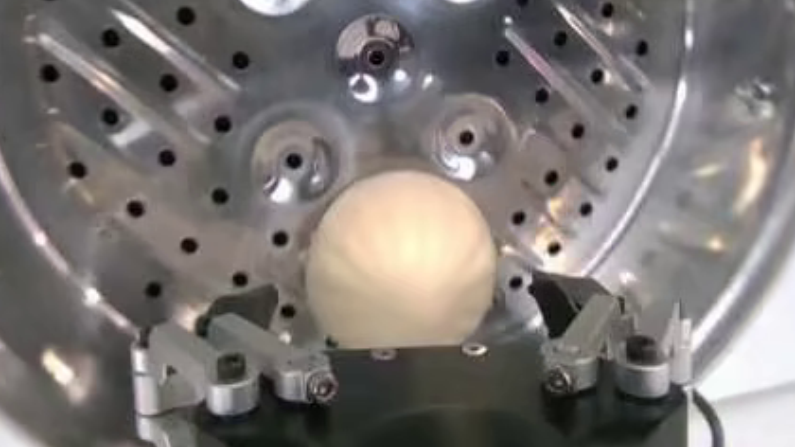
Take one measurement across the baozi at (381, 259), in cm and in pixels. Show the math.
Actual size ≈ 7.7 cm
Edge pixels: (309, 259), (496, 259)
Apparent size = 496 − 309 = 187 px
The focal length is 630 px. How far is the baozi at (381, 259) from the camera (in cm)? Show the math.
Distance = focal length × actual size ÷ apparent size = 630 × 7.7 ÷ 187 = 25.9 cm
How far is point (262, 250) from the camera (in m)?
0.251
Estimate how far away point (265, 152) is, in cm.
24.3
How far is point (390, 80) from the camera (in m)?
0.248
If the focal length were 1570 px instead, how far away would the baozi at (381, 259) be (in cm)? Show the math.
Distance = focal length × actual size ÷ apparent size = 1570 × 7.7 ÷ 187 = 64.6 cm
